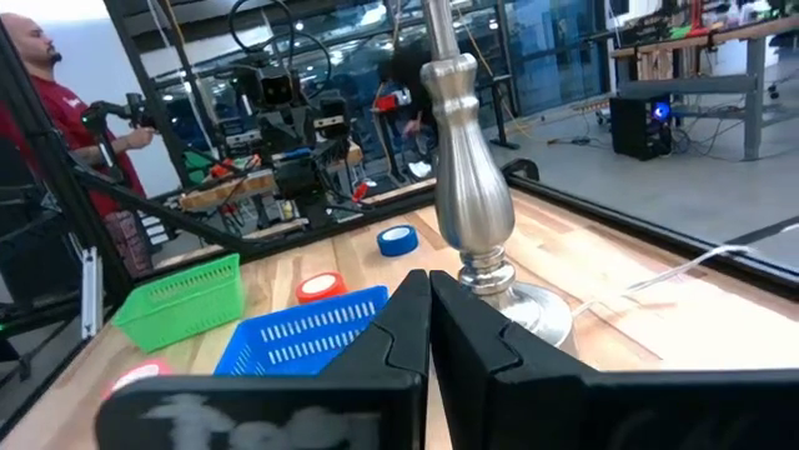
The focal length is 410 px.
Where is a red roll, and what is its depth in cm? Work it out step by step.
Location: (322, 286)
Opposite edges: (296, 292), (342, 281)
Size in the image = sqrt((342 - 296)^2 + (292 - 281)^2) = 47 px
Real size: about 6.1 cm
Distance = focal length * real size / size in the image = 410 * 6.1 / 47 = 53.2 cm
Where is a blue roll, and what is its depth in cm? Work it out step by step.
Location: (397, 239)
Opposite edges: (378, 245), (415, 236)
Size in the image = sqrt((415 - 378)^2 + (245 - 236)^2) = 38 px
Real size: about 5.9 cm
Distance = focal length * real size / size in the image = 410 * 5.9 / 38 = 63.7 cm
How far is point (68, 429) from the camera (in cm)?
40.7
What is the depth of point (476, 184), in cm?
29.7
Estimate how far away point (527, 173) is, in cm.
79.5
